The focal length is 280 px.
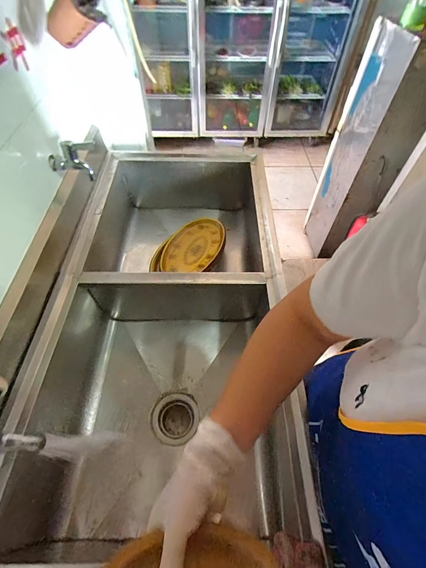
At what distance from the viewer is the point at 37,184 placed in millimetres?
598

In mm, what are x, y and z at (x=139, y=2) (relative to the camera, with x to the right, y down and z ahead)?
(-472, -1800, 1780)

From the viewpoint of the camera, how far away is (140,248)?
0.951m

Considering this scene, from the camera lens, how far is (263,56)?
7.429ft

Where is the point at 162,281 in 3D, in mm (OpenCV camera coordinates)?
(-111, -5, 617)

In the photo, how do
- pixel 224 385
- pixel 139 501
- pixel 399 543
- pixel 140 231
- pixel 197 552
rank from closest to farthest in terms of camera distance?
1. pixel 399 543
2. pixel 197 552
3. pixel 139 501
4. pixel 224 385
5. pixel 140 231

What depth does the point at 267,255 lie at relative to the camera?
679mm

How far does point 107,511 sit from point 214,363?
370mm

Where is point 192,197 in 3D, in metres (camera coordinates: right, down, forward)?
(-0.073, -0.315, 1.016)

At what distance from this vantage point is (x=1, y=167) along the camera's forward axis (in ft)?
1.771

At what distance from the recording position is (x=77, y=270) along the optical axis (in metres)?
0.627

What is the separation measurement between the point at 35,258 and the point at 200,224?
508 millimetres

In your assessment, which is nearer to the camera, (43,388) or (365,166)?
(43,388)

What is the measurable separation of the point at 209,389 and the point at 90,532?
348 mm

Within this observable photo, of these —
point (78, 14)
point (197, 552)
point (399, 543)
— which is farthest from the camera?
point (78, 14)

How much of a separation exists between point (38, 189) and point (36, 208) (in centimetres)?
4.0

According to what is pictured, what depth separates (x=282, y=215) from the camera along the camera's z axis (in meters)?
2.386

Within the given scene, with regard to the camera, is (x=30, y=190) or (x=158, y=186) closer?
(x=30, y=190)

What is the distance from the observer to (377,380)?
0.771 ft

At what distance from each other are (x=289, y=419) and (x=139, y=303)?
0.477 m

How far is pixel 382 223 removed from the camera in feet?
0.746

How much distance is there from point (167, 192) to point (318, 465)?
898 mm

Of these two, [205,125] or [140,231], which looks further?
[205,125]
